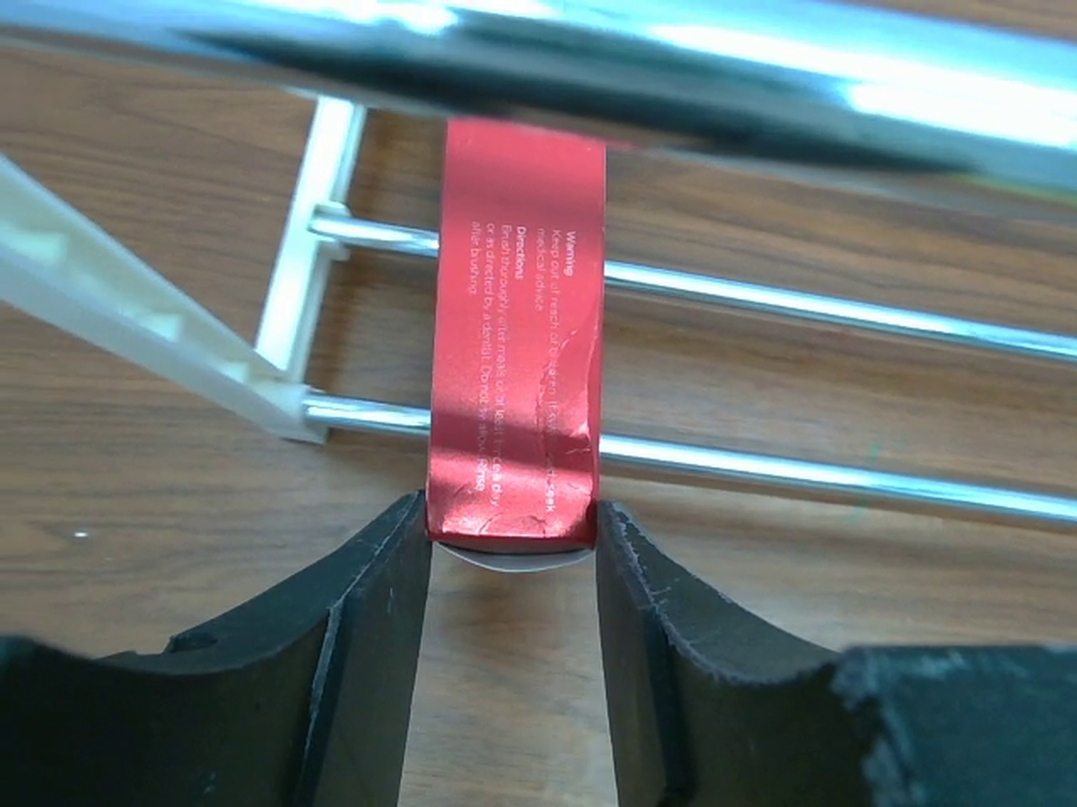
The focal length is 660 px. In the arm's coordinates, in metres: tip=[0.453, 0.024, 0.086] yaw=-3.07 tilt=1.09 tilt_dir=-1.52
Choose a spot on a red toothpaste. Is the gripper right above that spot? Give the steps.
Red toothpaste: pixel (514, 320)
Going straight down, the gripper lands at: (513, 517)
Error right in the picture ≈ 0.000 m
Error up in the picture ≈ 0.044 m
Picture right, in the arm's axes = (cos(yaw), sin(yaw)) = (cos(-3.07), sin(-3.07)) = (-0.997, -0.072)
Picture up, in the arm's axes = (-sin(yaw), cos(yaw)) = (0.072, -0.997)
Move = error right × picture right + error up × picture up = 0.000 × (-0.997, -0.072) + 0.044 × (0.072, -0.997) = (0.003, -0.044) m
New position = tip + move = (0.453, 0.024) + (0.003, -0.044) = (0.456, -0.020) m
Distance to move = √(0.003² + (-0.044)²) = 0.044 m
Lined up (within 0.02 m)? 0.044 ≥ 0.02, so no
